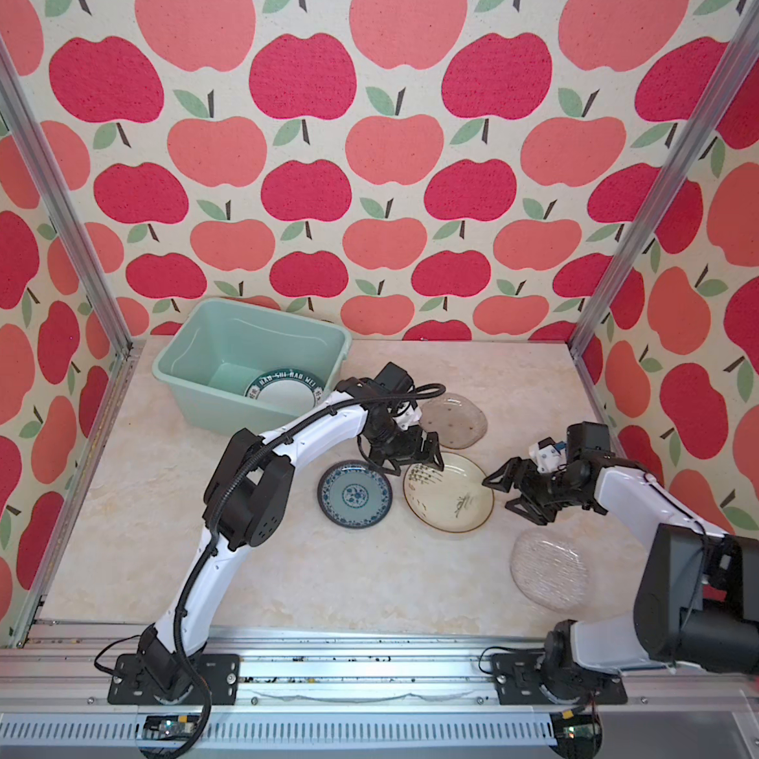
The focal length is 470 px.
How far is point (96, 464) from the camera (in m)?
1.02
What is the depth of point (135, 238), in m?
1.04
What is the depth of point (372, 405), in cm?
71.8
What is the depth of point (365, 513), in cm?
93.4
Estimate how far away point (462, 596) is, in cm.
84.1
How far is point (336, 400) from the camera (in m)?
0.71
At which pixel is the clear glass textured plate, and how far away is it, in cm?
(552, 570), 86.9 cm
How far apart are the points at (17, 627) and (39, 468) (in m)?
0.28
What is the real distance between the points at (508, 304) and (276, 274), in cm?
57.9
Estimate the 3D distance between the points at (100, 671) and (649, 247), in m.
1.30
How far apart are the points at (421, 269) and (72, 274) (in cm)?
79.5
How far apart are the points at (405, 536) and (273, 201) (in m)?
0.73
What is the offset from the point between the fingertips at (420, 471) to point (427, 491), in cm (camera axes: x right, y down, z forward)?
2.2, 4.8, 4.4
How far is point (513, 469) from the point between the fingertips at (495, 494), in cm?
9.5
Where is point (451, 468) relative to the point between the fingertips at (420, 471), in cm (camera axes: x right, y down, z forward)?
7.9, 0.7, 6.8
